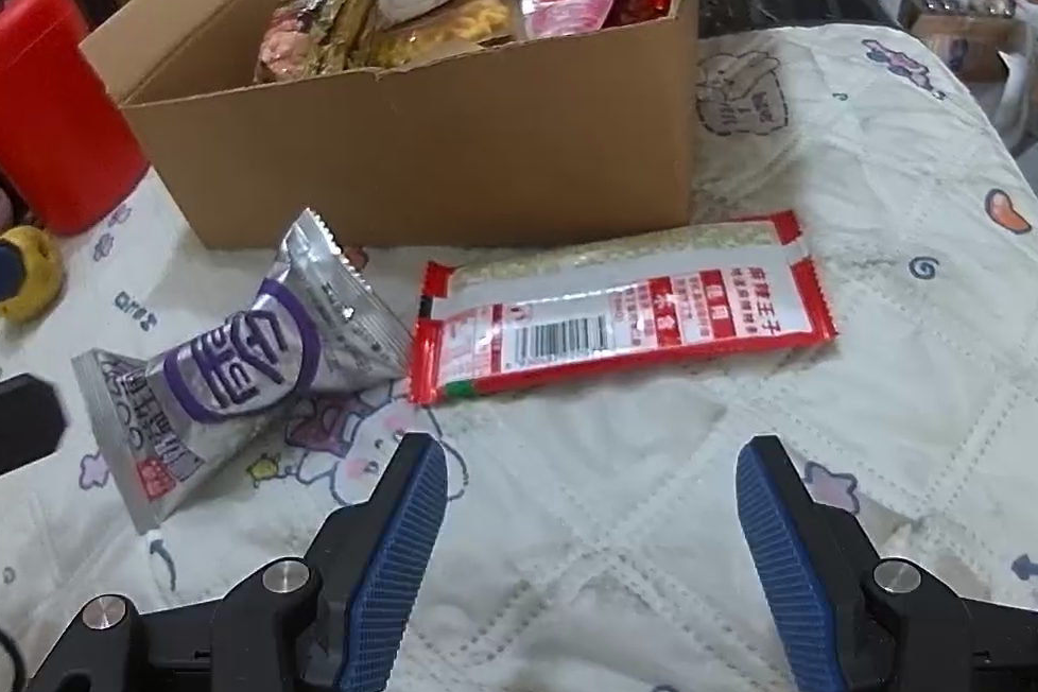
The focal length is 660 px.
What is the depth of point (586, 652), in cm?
14.5
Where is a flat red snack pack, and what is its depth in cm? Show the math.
Position in the image: (622, 319)
Endpoints: (415, 336), (817, 276)
Apparent span = √((817 - 415)² + (336 - 276)²) = 406 px
True span ≈ 13.6 cm
Distance from the camera = focal length × true span / apparent span = 660 × 13.6 / 406 = 22.1 cm
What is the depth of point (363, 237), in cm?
25.3
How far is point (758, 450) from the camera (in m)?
0.111
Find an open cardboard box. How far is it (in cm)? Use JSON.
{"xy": [436, 155], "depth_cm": 21.2}
